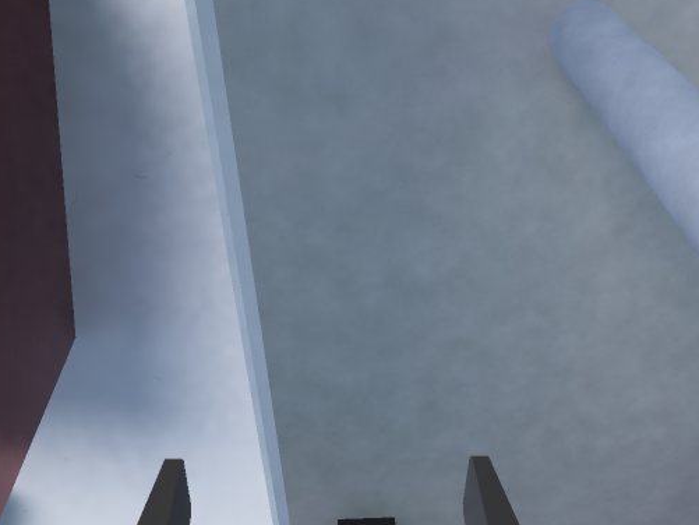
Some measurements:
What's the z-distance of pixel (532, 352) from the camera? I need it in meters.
About 1.364 m.
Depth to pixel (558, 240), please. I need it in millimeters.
About 1229 mm.
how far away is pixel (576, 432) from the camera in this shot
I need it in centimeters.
About 148.5 cm.
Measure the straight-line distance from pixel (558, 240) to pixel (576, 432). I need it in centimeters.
About 46.2 cm.
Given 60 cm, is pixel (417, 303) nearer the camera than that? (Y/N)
N.
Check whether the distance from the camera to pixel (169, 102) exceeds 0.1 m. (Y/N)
Y.
